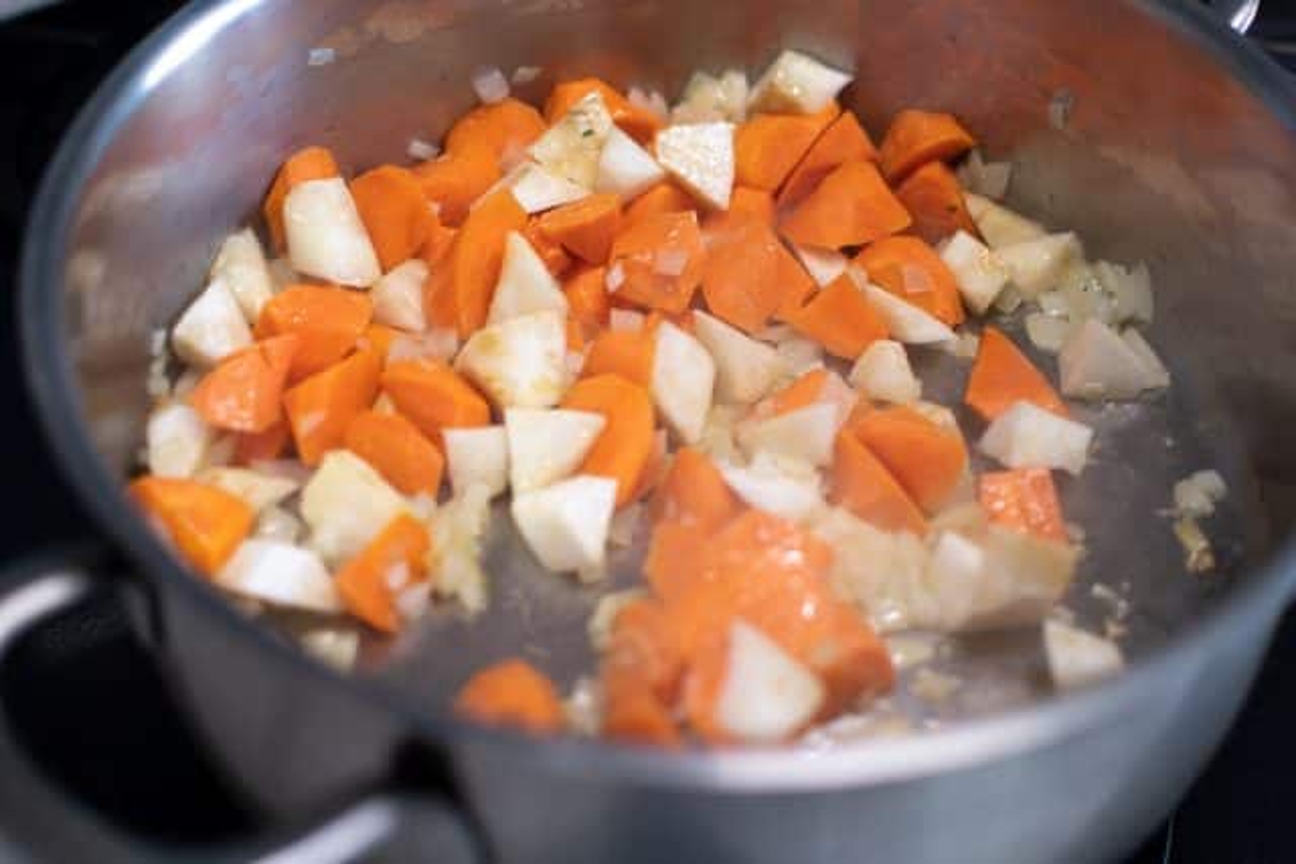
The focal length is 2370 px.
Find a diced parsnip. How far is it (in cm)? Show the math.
Location: (1001, 579)
Endpoints: (936, 595), (1076, 563)
Apparent span = sqrt((1076 - 936)^2 + (595 - 563)^2) = 144 px
True span ≈ 3.0 cm
Distance = focal length * true span / apparent span = 2370 * 3.0 / 144 = 49.4 cm
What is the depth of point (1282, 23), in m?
0.618
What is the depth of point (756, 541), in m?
0.476
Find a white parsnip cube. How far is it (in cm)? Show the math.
Location: (329, 235)
Endpoints: (298, 185), (361, 286)
Apparent span = sqrt((361 - 298)^2 + (286 - 185)^2) = 119 px
True span ≈ 2.7 cm
Distance = focal length * true span / apparent span = 2370 * 2.7 / 119 = 53.8 cm
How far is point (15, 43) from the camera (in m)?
0.584
